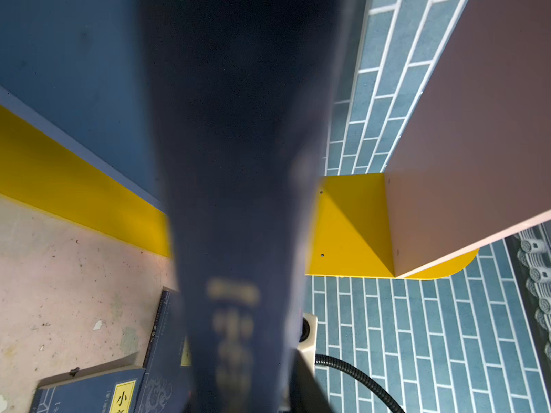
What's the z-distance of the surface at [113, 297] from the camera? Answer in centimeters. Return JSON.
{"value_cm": 27.7}
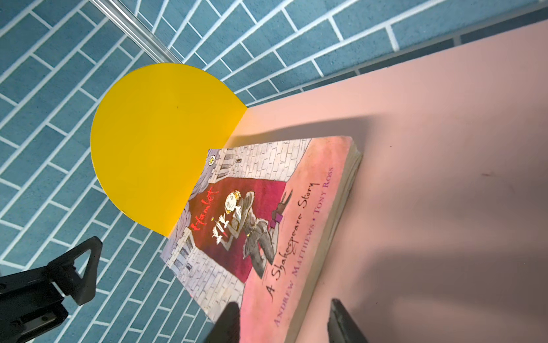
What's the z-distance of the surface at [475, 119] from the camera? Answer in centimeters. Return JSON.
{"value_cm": 11.1}
